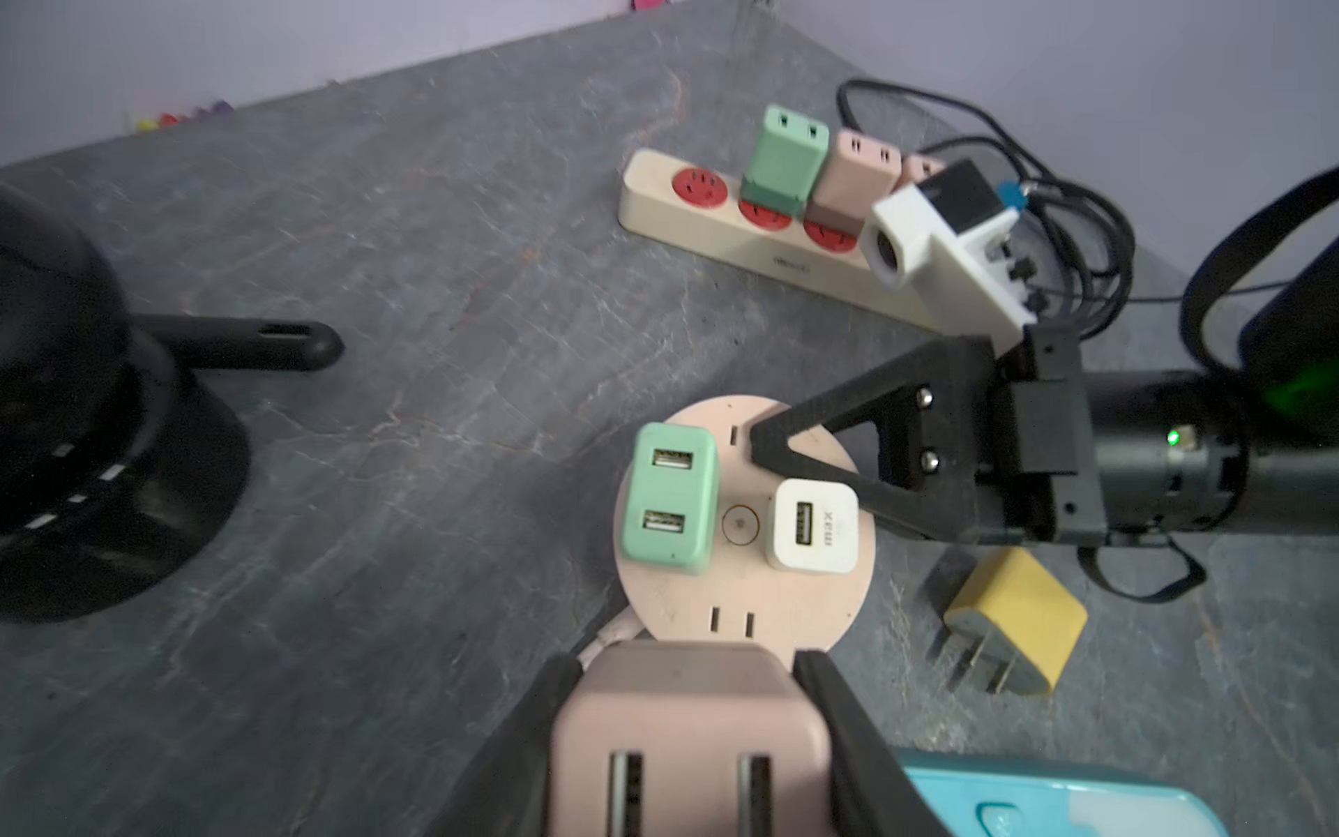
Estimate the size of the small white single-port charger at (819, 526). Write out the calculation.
True span ≈ 2.6 cm
Edge pixels: (769, 522), (858, 530)
Span in pixels = √((858 - 769)² + (530 - 522)²) = 89 px
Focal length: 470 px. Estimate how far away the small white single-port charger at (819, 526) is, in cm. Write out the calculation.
Depth = focal length · true span / span in pixels = 470 · 2.6 / 89 = 13.7 cm
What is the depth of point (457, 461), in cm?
21.6
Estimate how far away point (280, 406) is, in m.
0.214
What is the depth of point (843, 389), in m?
0.171
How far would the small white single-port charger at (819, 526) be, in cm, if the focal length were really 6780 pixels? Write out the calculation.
Depth = focal length · true span / span in pixels = 6780 · 2.6 / 89 = 198.1 cm
